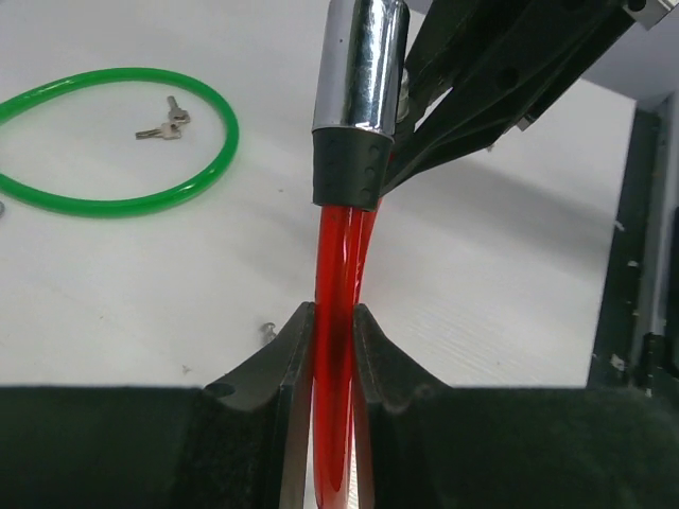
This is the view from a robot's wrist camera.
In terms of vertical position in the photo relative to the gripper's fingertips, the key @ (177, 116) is further up.
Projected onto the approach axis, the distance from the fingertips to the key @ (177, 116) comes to 281 millimeters.
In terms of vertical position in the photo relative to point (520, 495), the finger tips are further up.
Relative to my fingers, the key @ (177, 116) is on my left.
